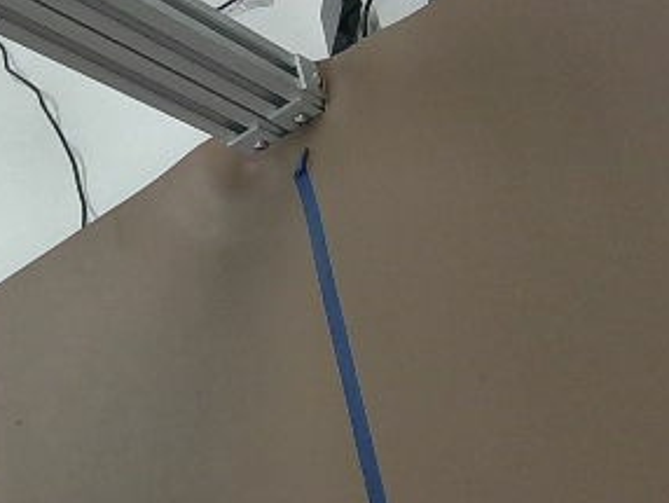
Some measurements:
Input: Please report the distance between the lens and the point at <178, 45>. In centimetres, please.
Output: 55.7
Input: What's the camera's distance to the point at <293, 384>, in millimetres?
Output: 604
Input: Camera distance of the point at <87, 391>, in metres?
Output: 0.707
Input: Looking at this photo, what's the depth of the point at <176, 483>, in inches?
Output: 25.1
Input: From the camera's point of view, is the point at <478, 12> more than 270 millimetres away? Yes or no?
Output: yes
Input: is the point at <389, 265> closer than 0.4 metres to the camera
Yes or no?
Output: no
